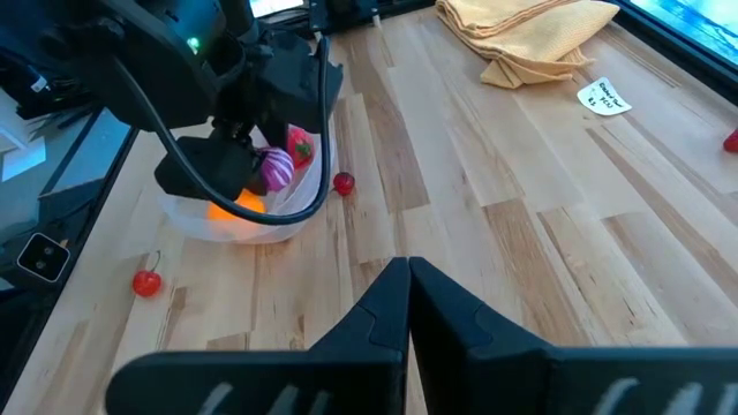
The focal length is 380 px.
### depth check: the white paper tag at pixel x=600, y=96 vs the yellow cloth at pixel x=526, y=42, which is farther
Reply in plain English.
Of the white paper tag at pixel x=600, y=96 and the yellow cloth at pixel x=526, y=42, the one sitting further away is the yellow cloth.

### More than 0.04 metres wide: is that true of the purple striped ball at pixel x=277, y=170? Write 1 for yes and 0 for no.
0

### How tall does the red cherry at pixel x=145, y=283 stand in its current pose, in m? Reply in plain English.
The red cherry at pixel x=145, y=283 stands 0.015 metres high.

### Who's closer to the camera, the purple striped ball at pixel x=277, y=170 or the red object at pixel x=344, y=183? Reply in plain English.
Checking the purple striped ball at pixel x=277, y=170 against the red object at pixel x=344, y=183, the one with less depth is the purple striped ball.

